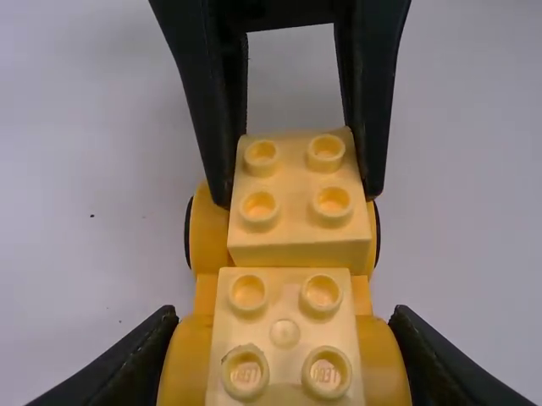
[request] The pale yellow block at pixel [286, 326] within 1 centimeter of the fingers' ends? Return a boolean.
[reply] False
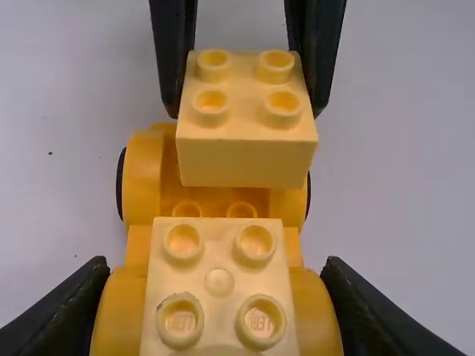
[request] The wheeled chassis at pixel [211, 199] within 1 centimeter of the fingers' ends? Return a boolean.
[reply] False
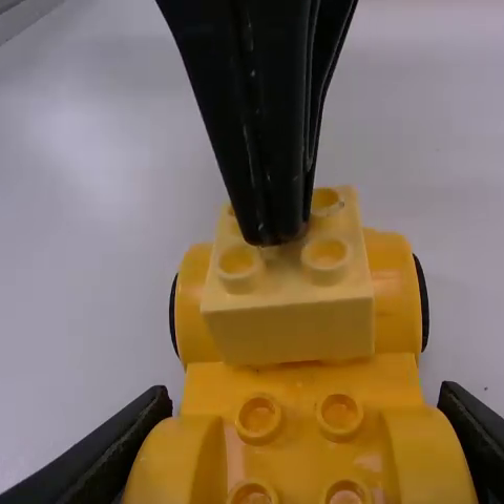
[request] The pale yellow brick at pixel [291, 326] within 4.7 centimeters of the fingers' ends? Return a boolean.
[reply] True
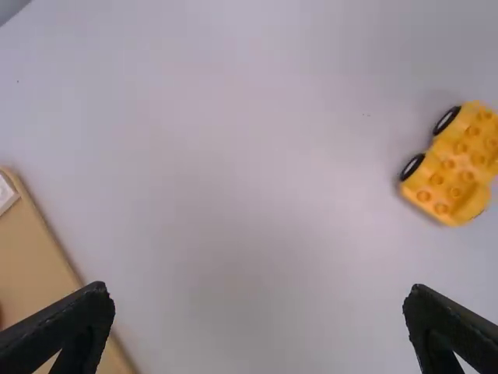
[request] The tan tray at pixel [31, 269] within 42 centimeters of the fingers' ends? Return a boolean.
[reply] True
